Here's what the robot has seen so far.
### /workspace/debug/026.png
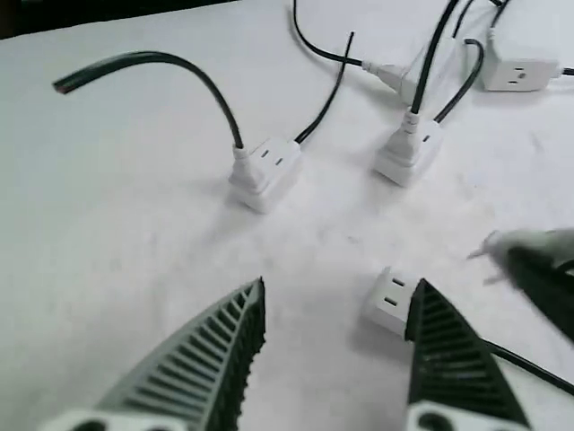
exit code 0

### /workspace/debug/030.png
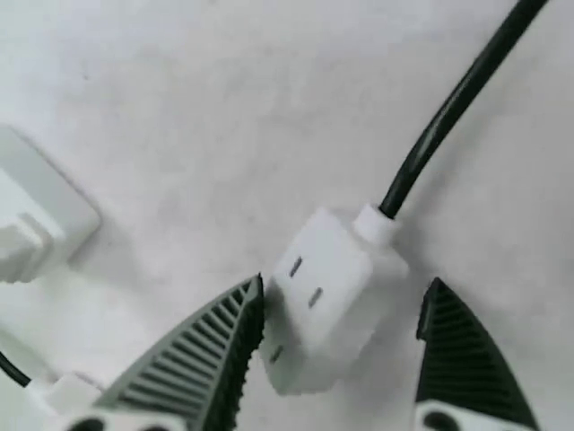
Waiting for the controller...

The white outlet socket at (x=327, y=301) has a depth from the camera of 10.9 centimeters.
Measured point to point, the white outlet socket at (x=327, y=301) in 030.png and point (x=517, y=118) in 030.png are 6.9 centimeters apart.
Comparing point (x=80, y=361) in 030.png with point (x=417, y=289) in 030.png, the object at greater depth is point (x=80, y=361) in 030.png.
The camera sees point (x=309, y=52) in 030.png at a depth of 11.1 centimeters.
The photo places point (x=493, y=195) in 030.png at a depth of 11.4 centimeters.
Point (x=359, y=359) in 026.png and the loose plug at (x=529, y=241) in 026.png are 10.9 centimeters apart.
